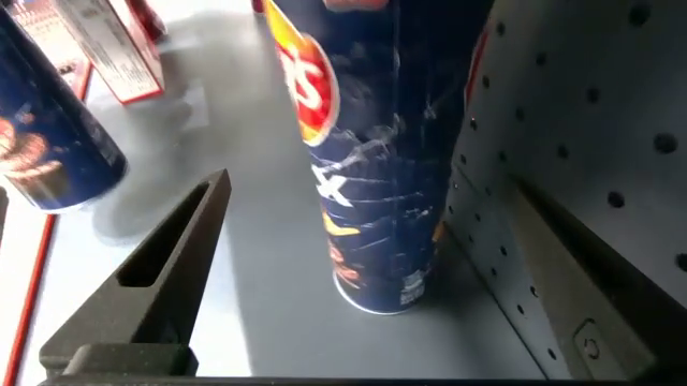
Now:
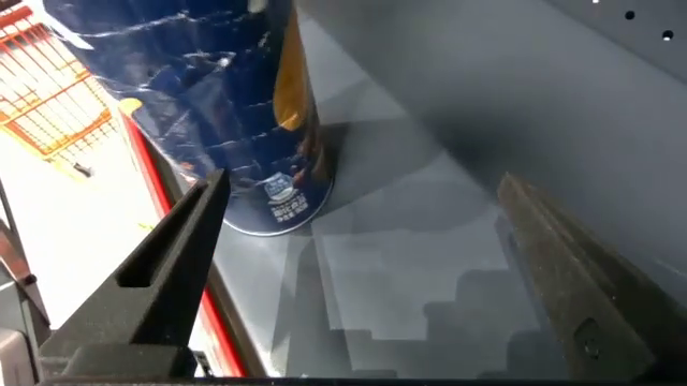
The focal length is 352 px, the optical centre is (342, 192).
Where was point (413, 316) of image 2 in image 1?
out of view
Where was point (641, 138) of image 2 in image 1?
out of view
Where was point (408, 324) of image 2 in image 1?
out of view
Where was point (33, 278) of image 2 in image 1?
out of view
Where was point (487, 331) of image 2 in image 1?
out of view
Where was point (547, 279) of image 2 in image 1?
on the gripper
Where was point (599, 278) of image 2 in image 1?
on the gripper
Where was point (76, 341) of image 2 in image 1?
on the gripper
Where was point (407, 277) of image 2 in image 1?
out of view
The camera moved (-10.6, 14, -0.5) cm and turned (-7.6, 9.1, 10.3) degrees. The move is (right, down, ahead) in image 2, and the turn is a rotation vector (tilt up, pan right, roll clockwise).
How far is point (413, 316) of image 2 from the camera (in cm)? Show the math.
In image 1: out of view, so can't triangulate
Depth ≈ 16.4 cm
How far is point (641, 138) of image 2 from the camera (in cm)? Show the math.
In image 1: out of view, so can't triangulate
Depth ≈ 20.8 cm
